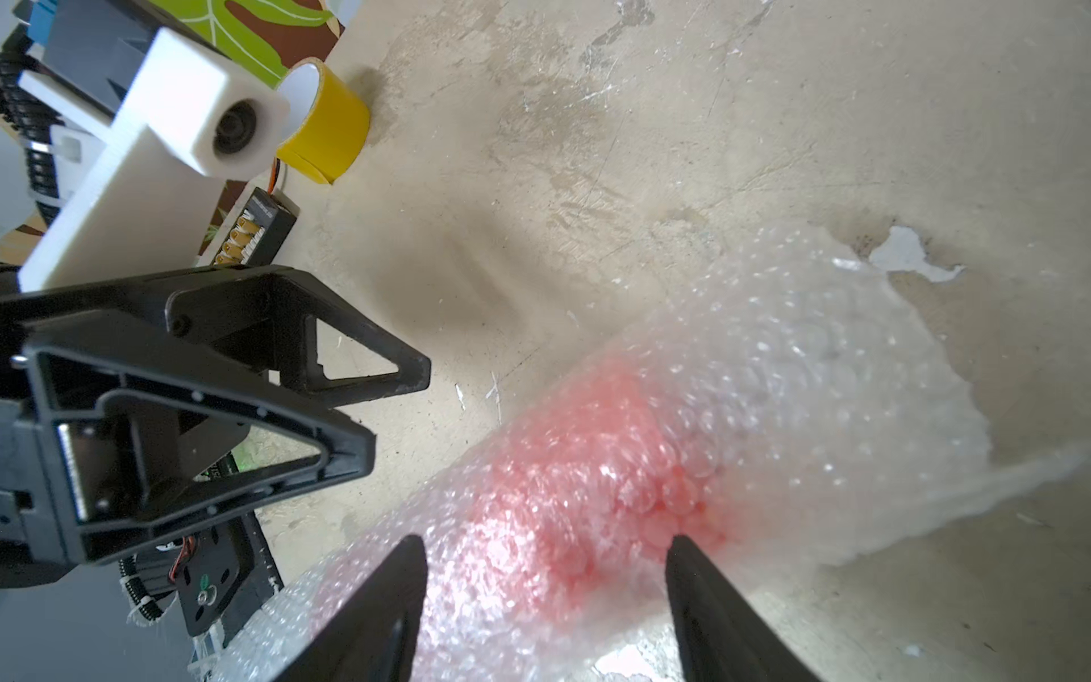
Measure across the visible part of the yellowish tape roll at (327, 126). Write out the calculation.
Real size ≈ 8.5 cm
Edge pixels: (281, 158), (348, 89)
Apparent size = √((348 - 281)² + (158 - 89)²) = 96 px
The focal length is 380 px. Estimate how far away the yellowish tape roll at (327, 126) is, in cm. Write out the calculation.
Depth = focal length · real size / apparent size = 380 · 8.5 / 96 = 33.6 cm
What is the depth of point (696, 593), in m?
0.08
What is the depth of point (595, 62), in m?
0.27
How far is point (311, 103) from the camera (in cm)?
34.3
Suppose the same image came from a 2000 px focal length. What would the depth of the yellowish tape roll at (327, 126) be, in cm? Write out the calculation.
Depth = focal length · real size / apparent size = 2000 · 8.5 / 96 = 177.1 cm
